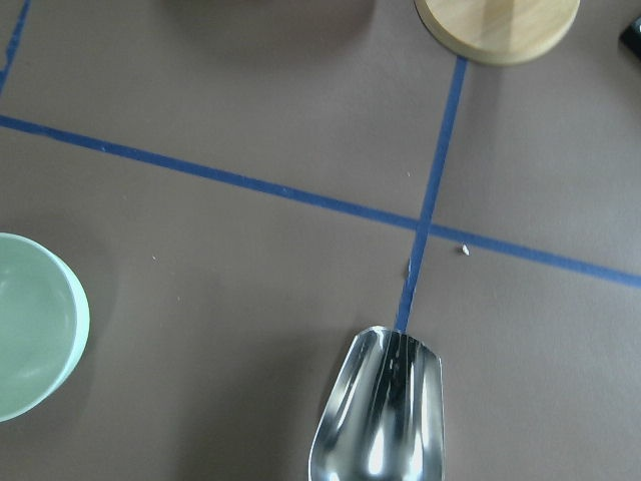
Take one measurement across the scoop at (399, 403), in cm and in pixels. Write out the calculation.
Actual size ≈ 9.2 cm
Endpoints: (327, 403), (442, 403)
Size in pixels = 442 - 327 = 115 px
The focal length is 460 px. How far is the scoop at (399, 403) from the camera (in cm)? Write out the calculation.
Distance = focal length * actual size / size in pixels = 460 * 9.2 / 115 = 36.8 cm
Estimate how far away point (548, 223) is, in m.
0.395
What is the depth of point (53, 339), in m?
0.383
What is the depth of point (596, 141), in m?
0.405
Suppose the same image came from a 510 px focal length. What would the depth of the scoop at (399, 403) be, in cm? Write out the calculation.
Distance = focal length * actual size / size in pixels = 510 * 9.2 / 115 = 40.8 cm
